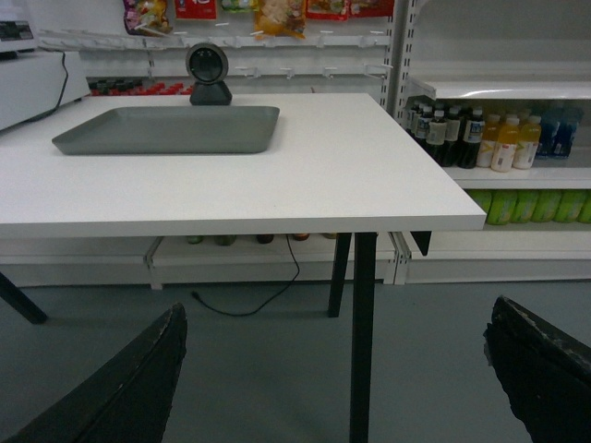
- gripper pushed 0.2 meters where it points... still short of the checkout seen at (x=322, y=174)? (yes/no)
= Yes.
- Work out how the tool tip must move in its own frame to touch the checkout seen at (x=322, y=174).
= Right 0.011 meters, down 0.127 meters, forward 0.411 meters.
